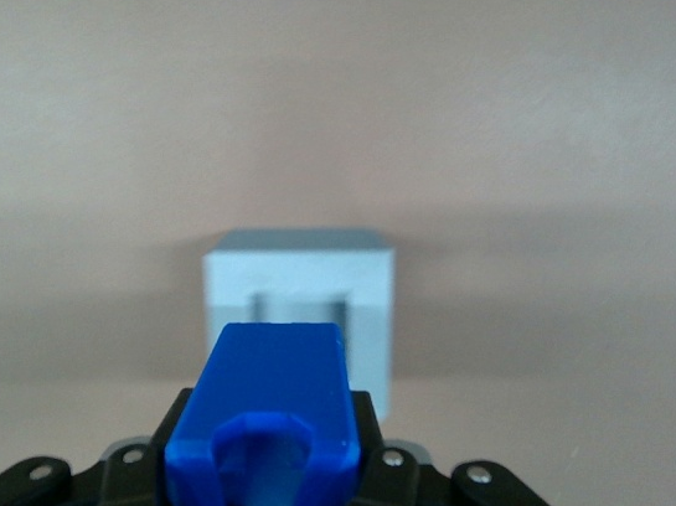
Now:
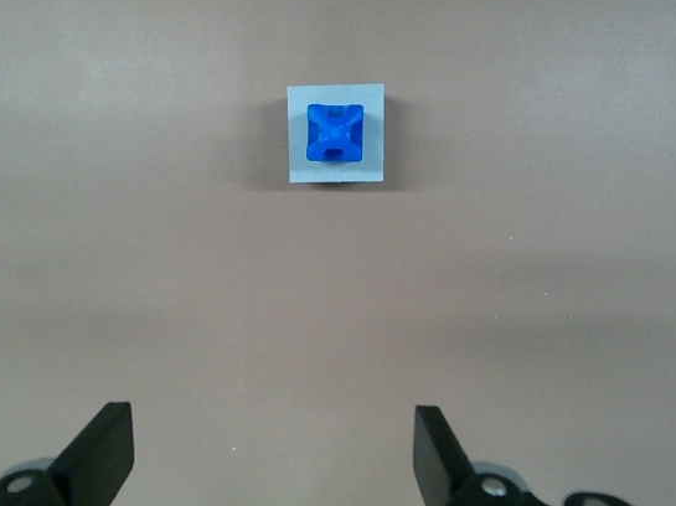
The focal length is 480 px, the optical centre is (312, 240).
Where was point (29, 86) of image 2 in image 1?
out of view
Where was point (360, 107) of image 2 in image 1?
[346, 304]
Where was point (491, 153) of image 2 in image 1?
[547, 323]
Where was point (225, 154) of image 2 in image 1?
[110, 330]
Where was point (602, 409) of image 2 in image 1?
out of view
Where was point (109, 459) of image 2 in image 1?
on the gripper
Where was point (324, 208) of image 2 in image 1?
hidden
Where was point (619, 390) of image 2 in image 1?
out of view
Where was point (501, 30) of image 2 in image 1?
[566, 133]
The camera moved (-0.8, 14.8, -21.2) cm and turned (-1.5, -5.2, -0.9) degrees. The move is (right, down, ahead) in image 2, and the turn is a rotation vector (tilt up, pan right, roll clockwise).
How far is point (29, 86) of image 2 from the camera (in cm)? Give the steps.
Same point in image 1: out of view, so can't triangulate
Depth ≈ 54.3 cm
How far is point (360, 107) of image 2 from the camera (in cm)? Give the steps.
Same point in image 1: (346, 304)
Lens distortion: small
With the camera's turn undone = (346, 304) rotated by (1.5, 5.2, 0.9) degrees = (389, 293)
Shift in y = 293 − 107 = 186 px
Pixels from centre = 293 − 240 = 53 px
Depth = (focal length × move down − pixels from centre × move ahead) / shift = (480 × 14.8 − 53 × (-21.2)) / 186 = (7104 − (-1123.6)) / 186 = 8227.6 / 186 = 44.2 cm
